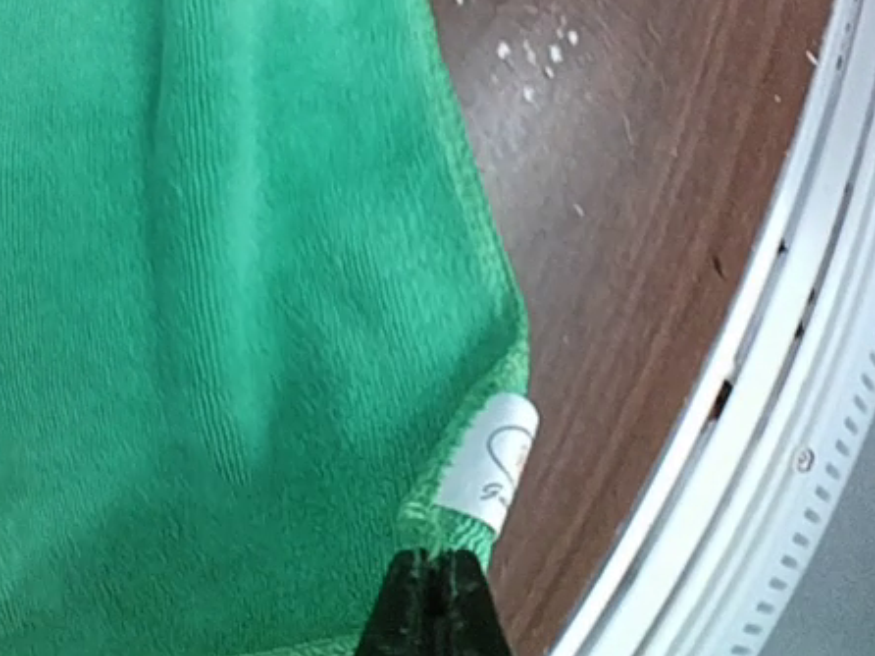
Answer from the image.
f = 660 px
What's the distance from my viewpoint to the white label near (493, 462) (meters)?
0.110 meters

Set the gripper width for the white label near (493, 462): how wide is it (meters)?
0.012 meters

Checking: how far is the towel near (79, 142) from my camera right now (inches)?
4.9 inches

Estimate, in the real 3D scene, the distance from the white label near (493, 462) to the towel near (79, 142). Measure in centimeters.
10.5 centimeters

